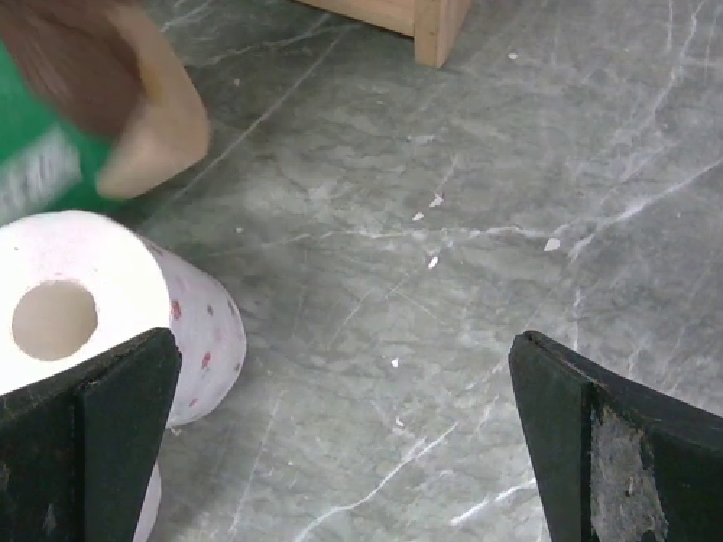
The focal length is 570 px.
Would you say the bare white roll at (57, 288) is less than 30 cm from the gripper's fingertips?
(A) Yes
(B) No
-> A
